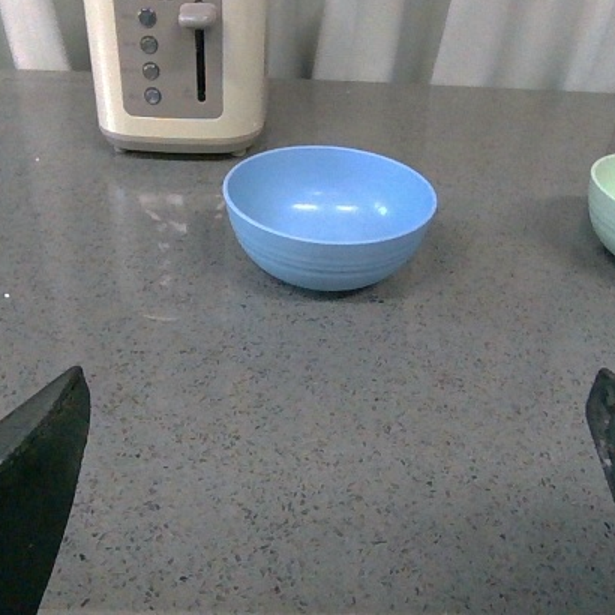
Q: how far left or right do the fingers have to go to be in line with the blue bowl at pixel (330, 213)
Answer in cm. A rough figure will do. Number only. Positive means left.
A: -3
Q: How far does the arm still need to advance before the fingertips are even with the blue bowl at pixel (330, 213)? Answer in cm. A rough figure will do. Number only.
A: 32
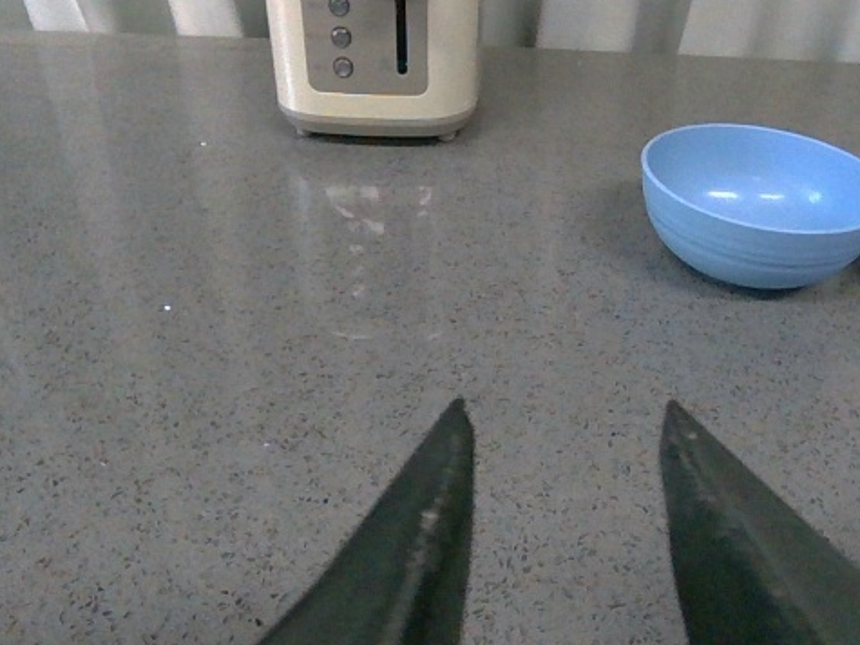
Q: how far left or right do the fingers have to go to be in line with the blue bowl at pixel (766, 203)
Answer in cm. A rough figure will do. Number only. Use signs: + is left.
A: -16
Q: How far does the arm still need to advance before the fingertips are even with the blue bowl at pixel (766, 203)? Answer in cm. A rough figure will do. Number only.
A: 33
